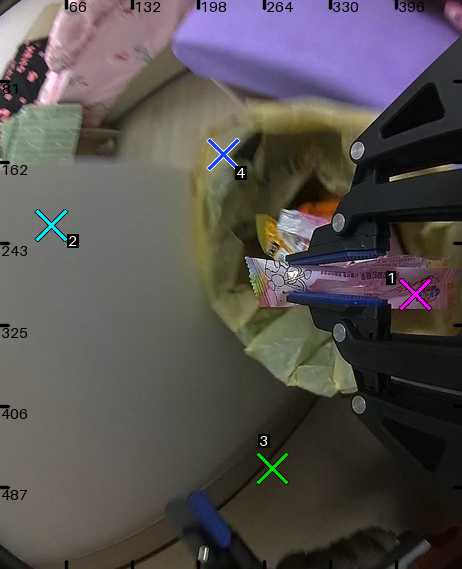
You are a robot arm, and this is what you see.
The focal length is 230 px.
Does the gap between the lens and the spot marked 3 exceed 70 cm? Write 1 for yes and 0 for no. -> 0
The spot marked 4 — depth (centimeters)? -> 18.0
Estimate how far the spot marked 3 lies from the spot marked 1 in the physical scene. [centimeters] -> 44.5
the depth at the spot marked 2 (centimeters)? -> 11.2
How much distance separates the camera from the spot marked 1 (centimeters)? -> 8.8
